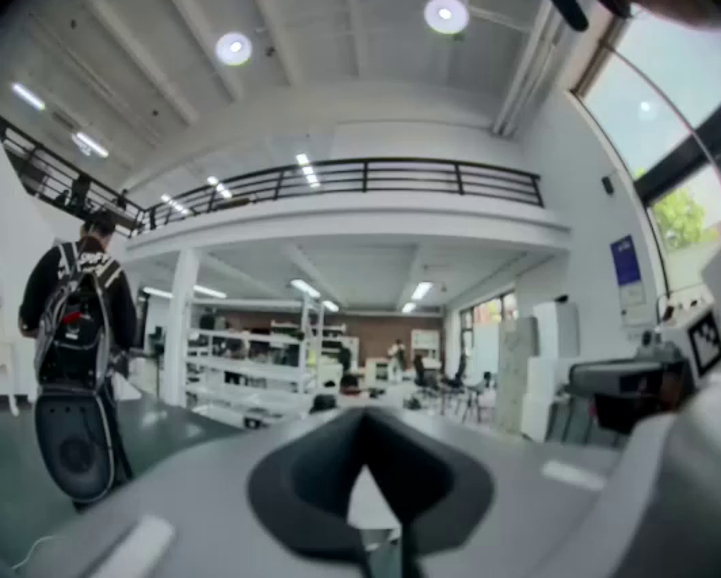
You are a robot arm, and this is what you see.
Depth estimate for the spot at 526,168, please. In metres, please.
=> Roughly 3.031 m from the viewpoint.
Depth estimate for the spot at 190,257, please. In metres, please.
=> Roughly 3.275 m from the viewpoint.
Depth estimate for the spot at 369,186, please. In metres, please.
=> Roughly 3.324 m from the viewpoint.
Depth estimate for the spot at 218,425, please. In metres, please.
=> Roughly 2.290 m from the viewpoint.
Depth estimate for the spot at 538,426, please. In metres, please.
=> Roughly 1.866 m from the viewpoint.
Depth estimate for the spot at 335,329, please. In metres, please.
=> Roughly 7.650 m from the viewpoint.
